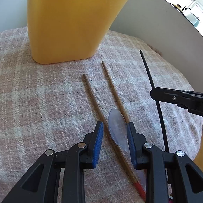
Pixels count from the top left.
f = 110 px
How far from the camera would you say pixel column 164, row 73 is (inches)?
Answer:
10.1 in
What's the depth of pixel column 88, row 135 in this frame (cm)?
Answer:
9.8 cm
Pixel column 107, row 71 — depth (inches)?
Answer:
7.1 in
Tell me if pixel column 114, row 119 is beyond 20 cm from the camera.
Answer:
No
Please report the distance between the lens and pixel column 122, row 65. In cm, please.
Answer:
20.5 cm
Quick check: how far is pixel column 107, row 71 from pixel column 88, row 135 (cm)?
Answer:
11.9 cm
